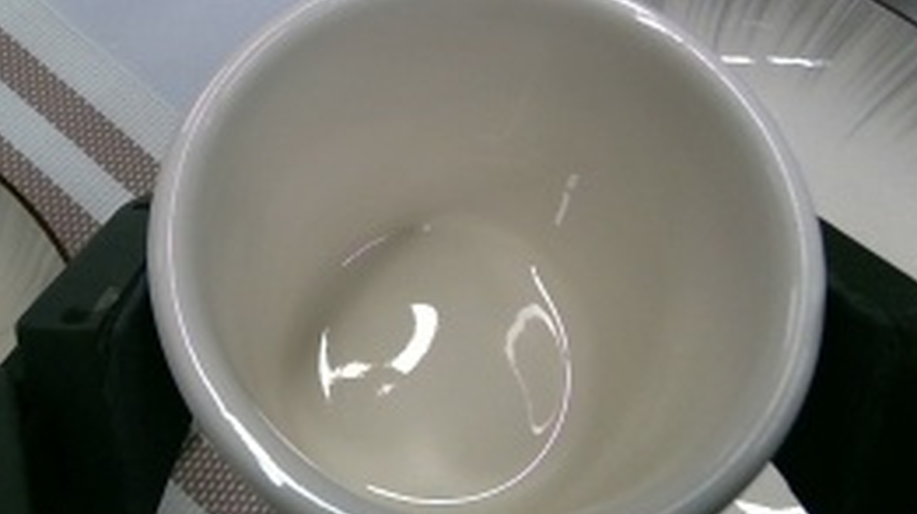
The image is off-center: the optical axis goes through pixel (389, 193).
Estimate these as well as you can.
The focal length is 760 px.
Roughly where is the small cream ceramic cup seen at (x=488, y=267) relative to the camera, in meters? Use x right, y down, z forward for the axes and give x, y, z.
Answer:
(0.015, 0.011, 0.117)
